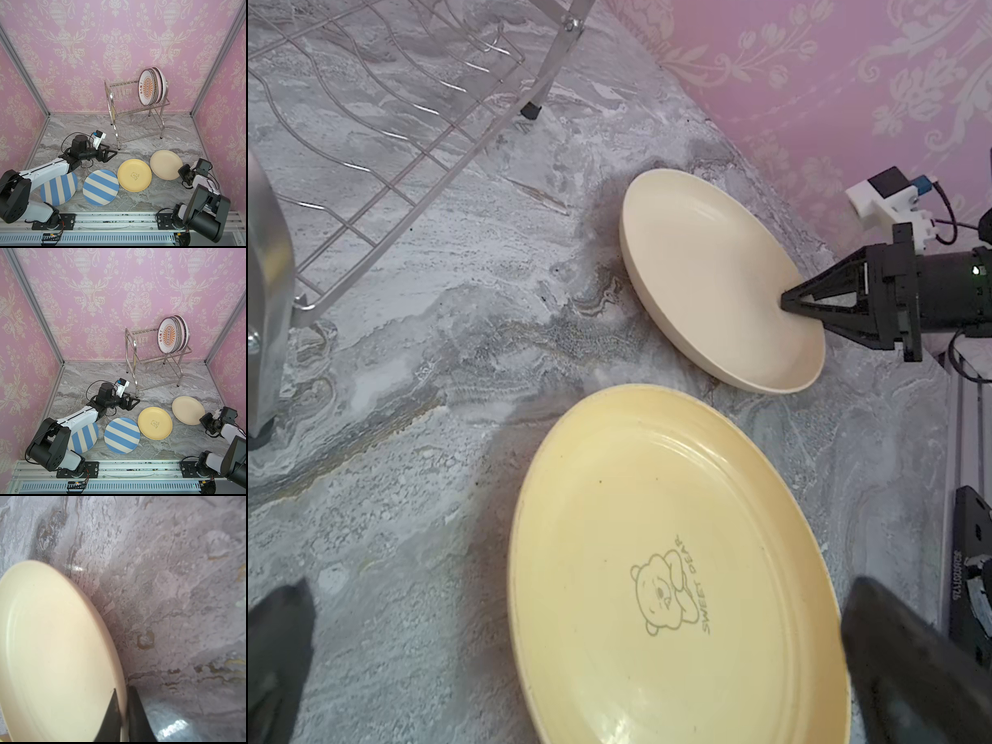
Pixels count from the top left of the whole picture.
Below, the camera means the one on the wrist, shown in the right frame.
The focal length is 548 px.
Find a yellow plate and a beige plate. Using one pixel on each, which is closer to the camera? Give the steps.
Yellow plate: at (674, 594), depth ≈ 28.3 cm
Beige plate: at (716, 274), depth ≈ 45.8 cm
Comparison: 28.3 < 45.8
Answer: yellow plate
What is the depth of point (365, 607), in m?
0.215
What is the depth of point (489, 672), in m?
0.225
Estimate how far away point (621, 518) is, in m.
0.291
